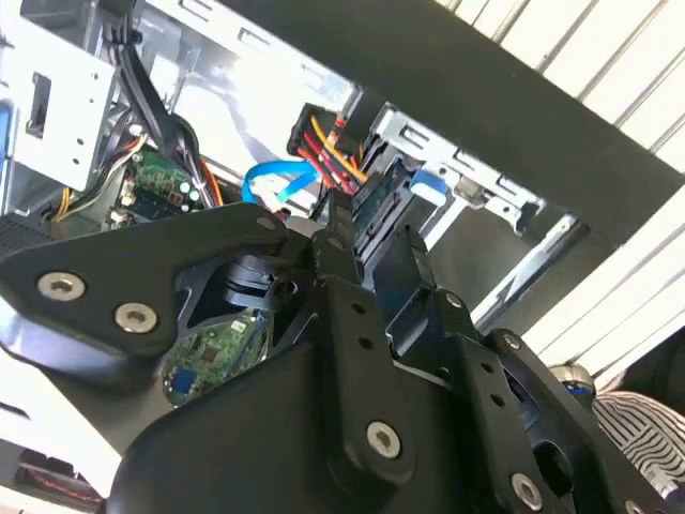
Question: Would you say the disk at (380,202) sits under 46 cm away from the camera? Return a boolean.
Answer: true

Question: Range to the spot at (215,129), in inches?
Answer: I'd say 13.5 in.

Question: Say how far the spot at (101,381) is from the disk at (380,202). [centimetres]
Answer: It's about 15.7 cm.

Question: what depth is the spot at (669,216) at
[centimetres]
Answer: 36.2 cm or so.

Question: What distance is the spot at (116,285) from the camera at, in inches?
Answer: 2.9 in, roughly.

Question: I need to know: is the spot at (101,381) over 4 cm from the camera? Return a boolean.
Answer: true

